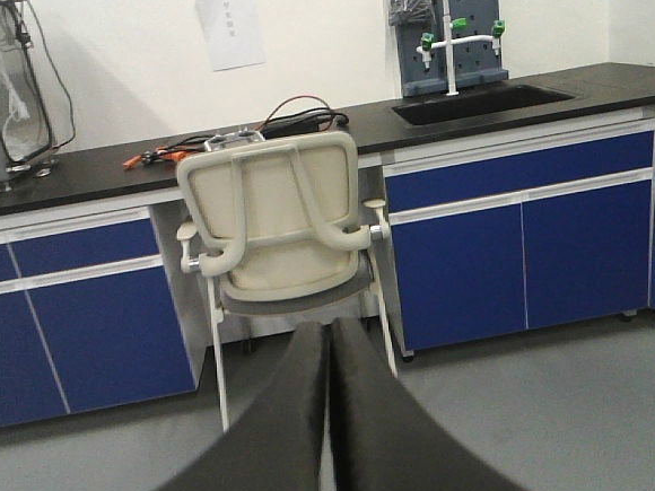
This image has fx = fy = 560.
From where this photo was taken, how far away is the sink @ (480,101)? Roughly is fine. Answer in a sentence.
The sink @ (480,101) sits about 6 ft away.

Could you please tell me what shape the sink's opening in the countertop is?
The sink's opening is rectangular.

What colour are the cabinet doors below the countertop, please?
The cabinet doors are blue.

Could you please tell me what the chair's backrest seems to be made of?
The chair's backrest seems to be made of plastic.

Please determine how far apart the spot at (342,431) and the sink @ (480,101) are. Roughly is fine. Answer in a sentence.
I'd say 6 ft.

